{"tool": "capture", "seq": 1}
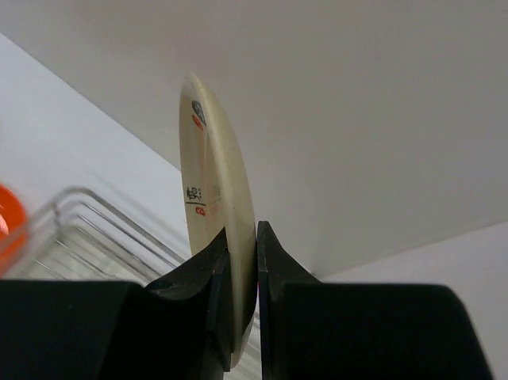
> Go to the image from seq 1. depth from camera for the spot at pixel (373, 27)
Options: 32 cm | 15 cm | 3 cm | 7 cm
32 cm
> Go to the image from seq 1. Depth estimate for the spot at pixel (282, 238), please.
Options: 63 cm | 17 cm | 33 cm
63 cm
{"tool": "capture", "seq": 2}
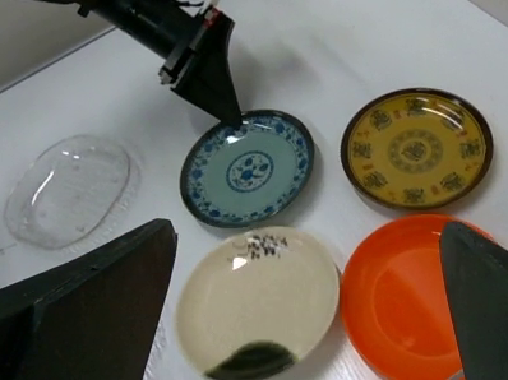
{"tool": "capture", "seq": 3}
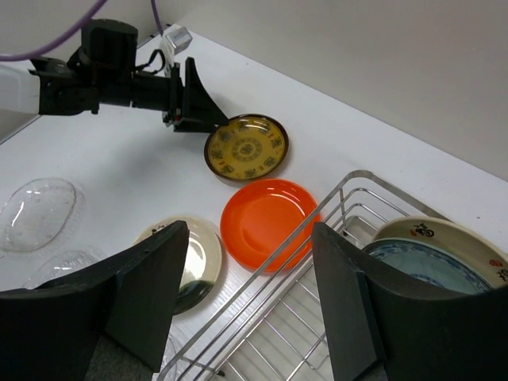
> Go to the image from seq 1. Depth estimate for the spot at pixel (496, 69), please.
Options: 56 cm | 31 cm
31 cm
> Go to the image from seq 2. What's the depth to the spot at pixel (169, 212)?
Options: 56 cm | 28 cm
56 cm
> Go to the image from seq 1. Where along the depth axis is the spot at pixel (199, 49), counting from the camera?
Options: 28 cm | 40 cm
40 cm
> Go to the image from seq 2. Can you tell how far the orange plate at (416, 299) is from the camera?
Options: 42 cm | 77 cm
42 cm
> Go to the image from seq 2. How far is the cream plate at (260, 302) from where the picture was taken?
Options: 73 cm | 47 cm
47 cm
